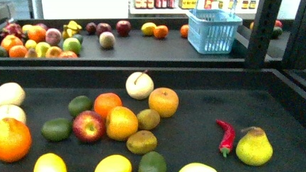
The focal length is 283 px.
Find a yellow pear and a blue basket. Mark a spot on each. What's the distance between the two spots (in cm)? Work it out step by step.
Yellow pear: at (254, 147), depth ~ 64.9 cm
Blue basket: at (214, 26), depth ~ 140.1 cm
Gap across the image ~ 56.7 cm
Depth gap = 140.1 - 64.9 = 75.2 cm
Total distance = sqrt(gap across the image**2 + depth gap**2) = sqrt(56.7**2 + 75.2**2) = 94.2 cm
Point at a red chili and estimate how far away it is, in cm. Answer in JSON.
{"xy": [226, 138], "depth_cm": 72.4}
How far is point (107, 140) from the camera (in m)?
0.746
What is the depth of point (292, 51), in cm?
103.5
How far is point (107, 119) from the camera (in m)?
0.763
